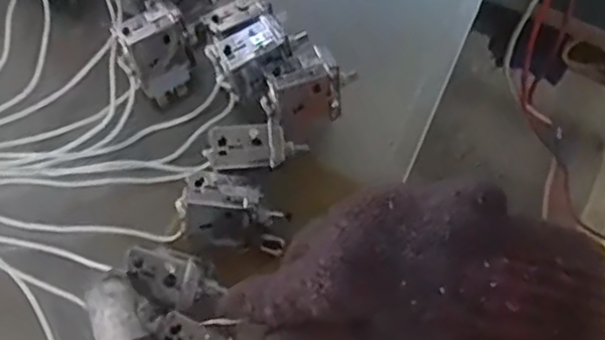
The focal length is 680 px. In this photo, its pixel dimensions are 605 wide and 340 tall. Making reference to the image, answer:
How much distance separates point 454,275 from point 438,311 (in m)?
0.014

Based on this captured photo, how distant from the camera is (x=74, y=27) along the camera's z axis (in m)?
0.472

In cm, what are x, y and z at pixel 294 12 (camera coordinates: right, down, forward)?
(-1.0, -19.9, 86.5)

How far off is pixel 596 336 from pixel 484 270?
43 mm

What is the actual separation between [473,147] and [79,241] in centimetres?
101.7

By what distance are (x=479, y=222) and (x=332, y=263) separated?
0.181 ft

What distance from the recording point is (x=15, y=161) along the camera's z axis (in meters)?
0.399

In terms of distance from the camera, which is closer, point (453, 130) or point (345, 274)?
point (345, 274)

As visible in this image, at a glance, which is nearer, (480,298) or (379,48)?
(480,298)

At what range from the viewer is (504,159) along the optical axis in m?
1.276

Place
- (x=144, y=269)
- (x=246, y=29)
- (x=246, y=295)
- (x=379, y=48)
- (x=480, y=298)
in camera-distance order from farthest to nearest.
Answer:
(x=379, y=48)
(x=246, y=29)
(x=144, y=269)
(x=246, y=295)
(x=480, y=298)

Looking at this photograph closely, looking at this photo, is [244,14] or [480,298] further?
[244,14]

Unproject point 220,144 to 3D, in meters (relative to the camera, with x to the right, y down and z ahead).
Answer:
(-0.043, -0.013, 0.359)

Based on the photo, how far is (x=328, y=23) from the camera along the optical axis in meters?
0.864

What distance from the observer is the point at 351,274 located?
24.4 cm

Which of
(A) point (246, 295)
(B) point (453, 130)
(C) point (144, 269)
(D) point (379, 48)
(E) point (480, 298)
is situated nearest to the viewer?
(E) point (480, 298)

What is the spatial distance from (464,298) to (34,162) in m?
0.273

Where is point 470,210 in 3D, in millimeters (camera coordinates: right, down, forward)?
(61, 15, 252)

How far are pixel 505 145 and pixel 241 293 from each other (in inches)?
41.59

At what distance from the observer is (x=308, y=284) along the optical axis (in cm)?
25.6

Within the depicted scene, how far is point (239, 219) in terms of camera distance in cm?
36.5

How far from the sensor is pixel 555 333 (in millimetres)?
235

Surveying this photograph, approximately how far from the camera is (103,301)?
0.306 m
